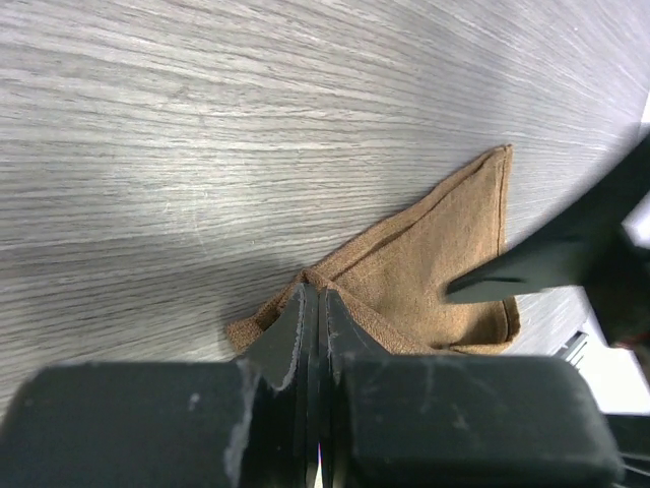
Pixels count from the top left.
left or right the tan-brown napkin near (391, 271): right
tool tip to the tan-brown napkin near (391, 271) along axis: 40 mm
